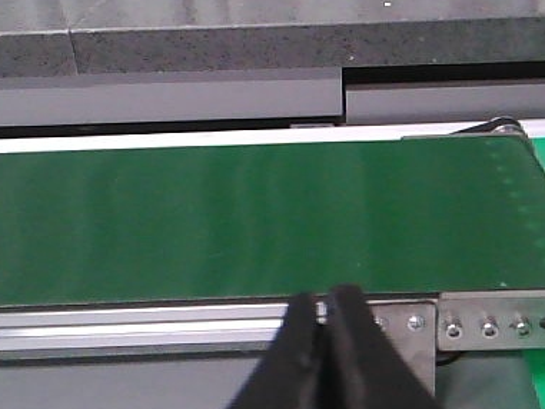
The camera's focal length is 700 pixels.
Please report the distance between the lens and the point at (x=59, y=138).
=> 632 millimetres
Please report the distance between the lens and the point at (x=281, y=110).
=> 619 millimetres
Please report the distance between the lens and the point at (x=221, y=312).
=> 303 millimetres
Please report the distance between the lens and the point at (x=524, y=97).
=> 593 millimetres
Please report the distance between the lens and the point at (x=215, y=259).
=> 331 millimetres
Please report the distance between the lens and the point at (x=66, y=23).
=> 599 millimetres
